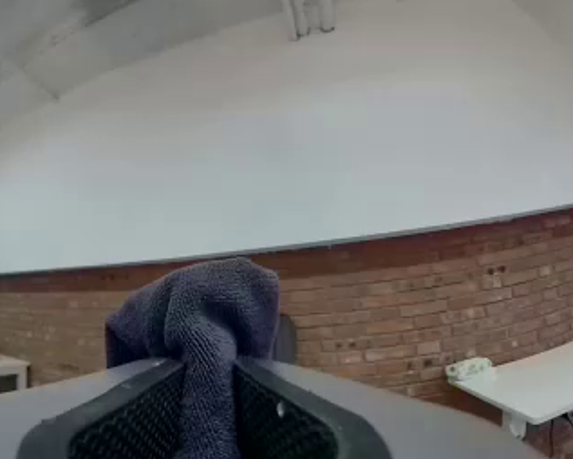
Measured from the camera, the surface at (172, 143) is 1.4m away.
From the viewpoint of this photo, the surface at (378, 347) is 1.2m away.
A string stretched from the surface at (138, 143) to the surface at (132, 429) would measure 1.7m.
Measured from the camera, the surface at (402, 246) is 1.3m away.
